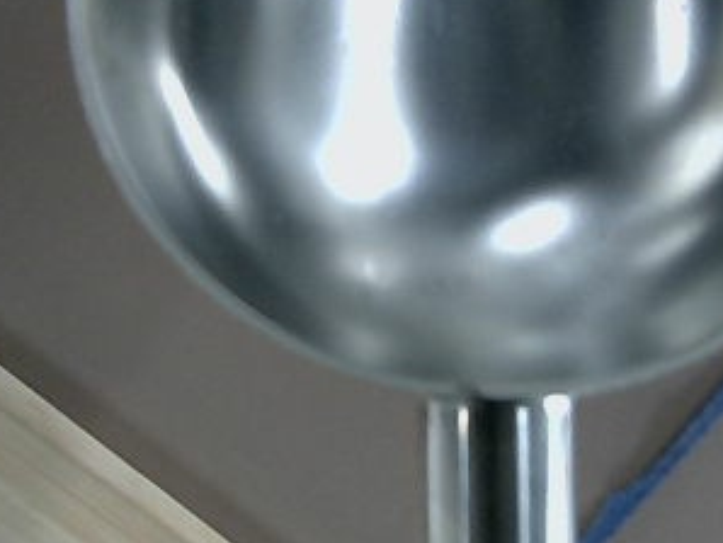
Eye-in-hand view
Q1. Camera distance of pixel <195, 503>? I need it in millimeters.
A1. 328 millimeters

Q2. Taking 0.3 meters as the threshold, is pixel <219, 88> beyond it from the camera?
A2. No

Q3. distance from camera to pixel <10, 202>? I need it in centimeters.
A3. 31.4 centimeters

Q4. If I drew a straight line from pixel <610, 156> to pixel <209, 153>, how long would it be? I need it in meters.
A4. 0.045 meters

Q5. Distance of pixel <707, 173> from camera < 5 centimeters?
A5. No

